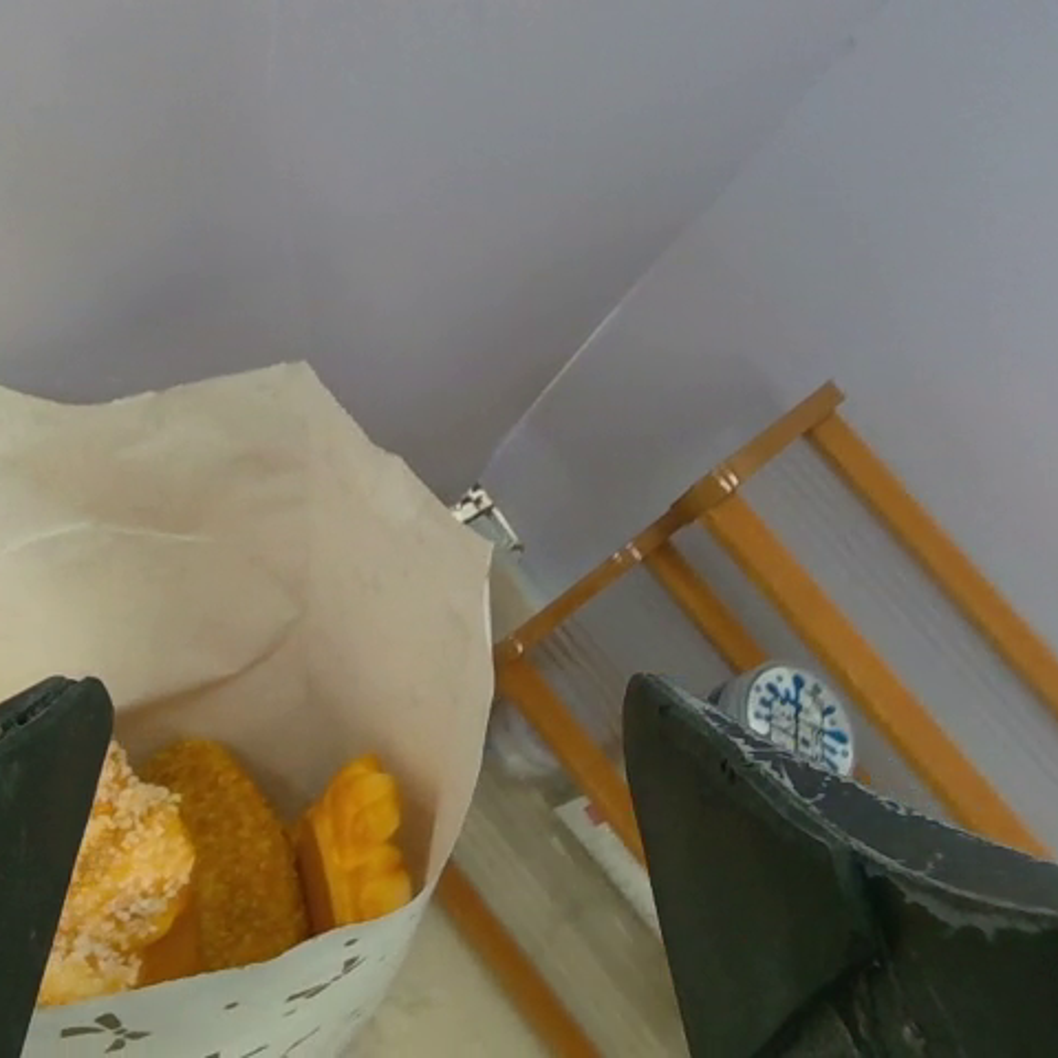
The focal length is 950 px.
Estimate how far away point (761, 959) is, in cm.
9.2
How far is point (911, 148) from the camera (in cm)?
39.9
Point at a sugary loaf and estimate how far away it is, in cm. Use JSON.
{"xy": [122, 871], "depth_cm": 28.0}
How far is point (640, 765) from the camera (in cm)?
13.7
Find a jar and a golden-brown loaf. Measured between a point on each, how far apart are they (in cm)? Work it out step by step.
Jar: pixel (794, 710), depth ≈ 43.8 cm
Golden-brown loaf: pixel (221, 849), depth ≈ 36.2 cm
Difference across the image ≈ 25.3 cm
Depth difference = 43.8 - 36.2 = 7.6 cm
Distance = √(difference across the image² + depth difference²) = √(25.3² + 7.6²) = 26.4 cm
